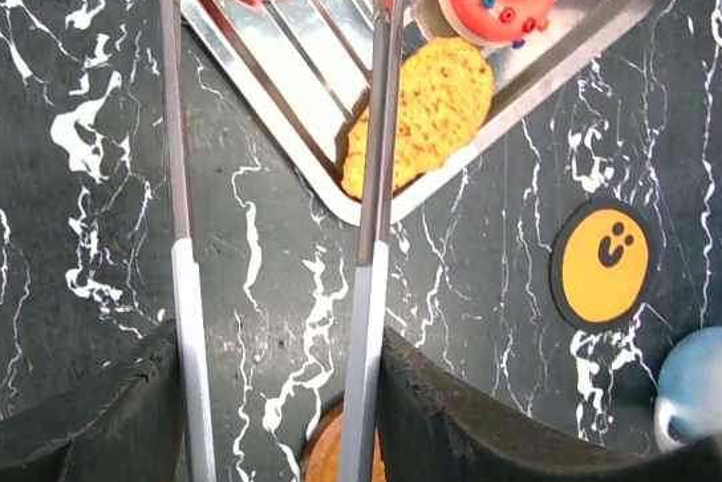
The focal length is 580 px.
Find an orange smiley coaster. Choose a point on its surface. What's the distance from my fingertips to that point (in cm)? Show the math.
Where the fingertips would meet: at (279, 335), depth ≈ 14.9 cm
Orange smiley coaster: at (605, 254), depth ≈ 37.9 cm
Ahead = object depth - fingertip depth = 37.9 - 14.9 = 23.0 cm
Right of the fingertips ≈ 21.3 cm
Down from the fingertips ≈ -2.6 cm
Total distance = sqrt(ahead^2 + right^2 + down^2) = sqrt(23.0^2 + 21.3^2 + (-2.6)^2) = 31.5 cm
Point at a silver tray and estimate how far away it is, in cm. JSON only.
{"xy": [292, 48], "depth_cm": 31.8}
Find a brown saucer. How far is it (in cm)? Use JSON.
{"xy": [324, 448], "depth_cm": 35.2}
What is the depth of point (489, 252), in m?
0.364
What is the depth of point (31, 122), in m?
0.298
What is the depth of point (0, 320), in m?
0.311
